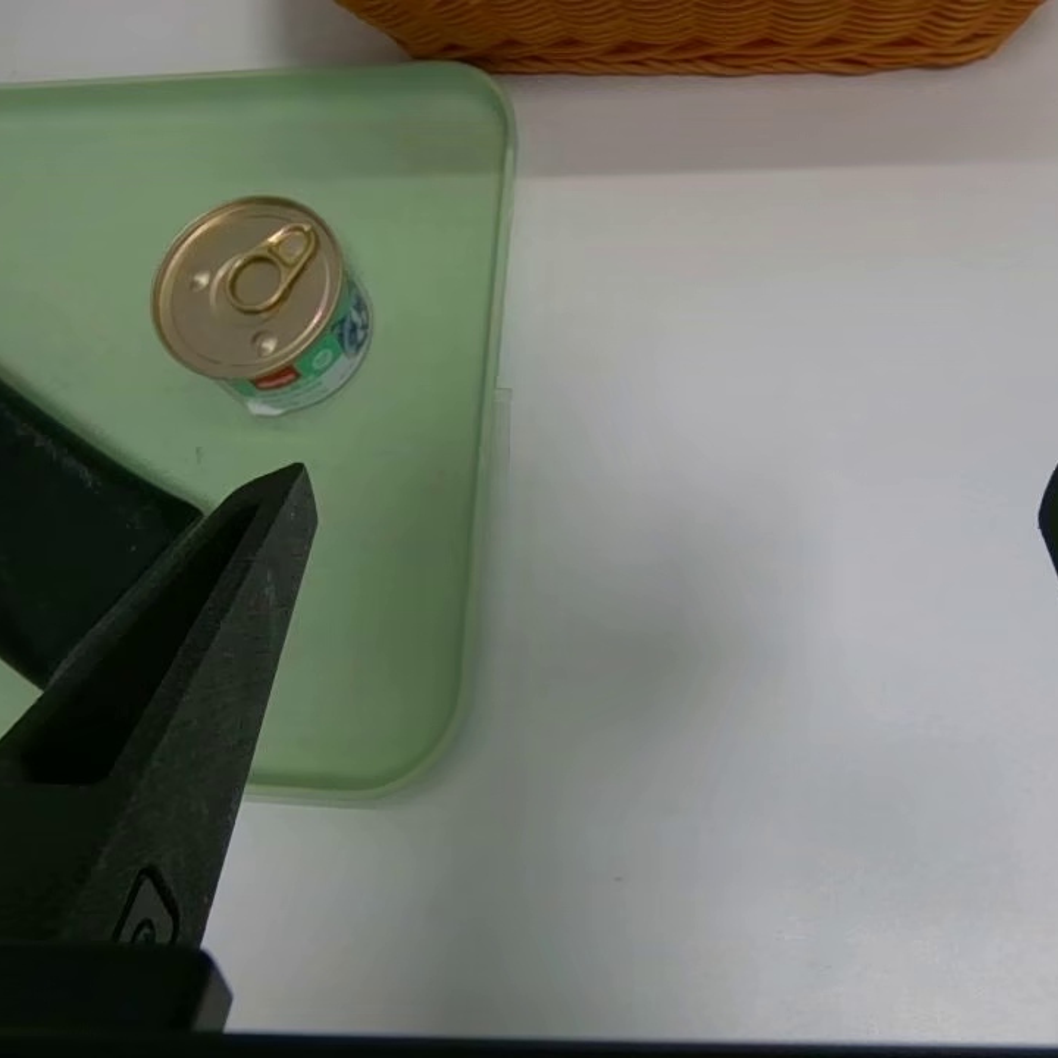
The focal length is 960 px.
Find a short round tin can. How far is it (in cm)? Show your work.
Location: (262, 306)
Opposite edges: (210, 212), (307, 405)
Apparent span = sqrt((307 - 210)^2 + (405 - 212)^2) = 216 px
Physical span: about 7.2 cm
Depth = focal length * physical span / apparent span = 960 * 7.2 / 216 = 32.0 cm
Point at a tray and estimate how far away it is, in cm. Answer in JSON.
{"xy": [0, 200], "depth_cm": 38.0}
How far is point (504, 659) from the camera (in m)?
0.304
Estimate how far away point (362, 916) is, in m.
0.288
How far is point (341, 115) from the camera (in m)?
0.368
